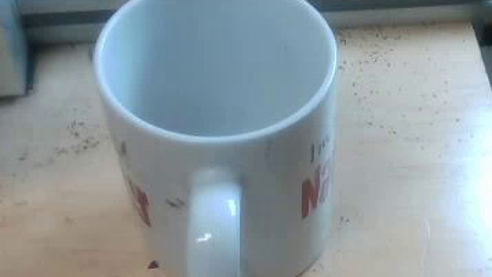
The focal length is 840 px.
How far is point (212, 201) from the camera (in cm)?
26.7
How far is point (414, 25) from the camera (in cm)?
43.8
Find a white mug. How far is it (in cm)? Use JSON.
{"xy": [218, 115], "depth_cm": 35.9}
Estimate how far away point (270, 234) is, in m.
0.32
